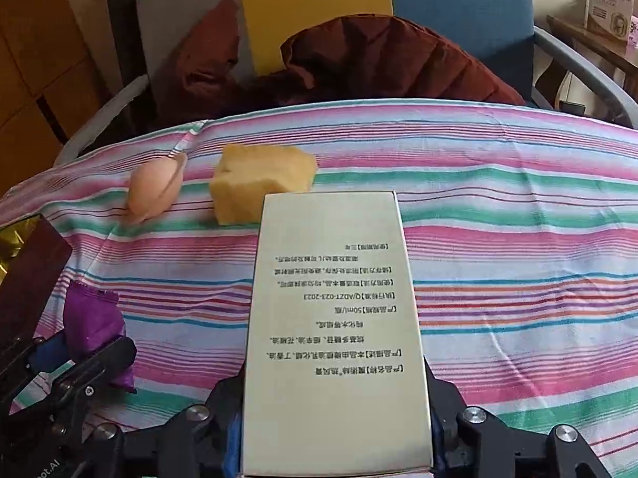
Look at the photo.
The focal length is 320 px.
The pale printed carton measures 2.0 inches across.
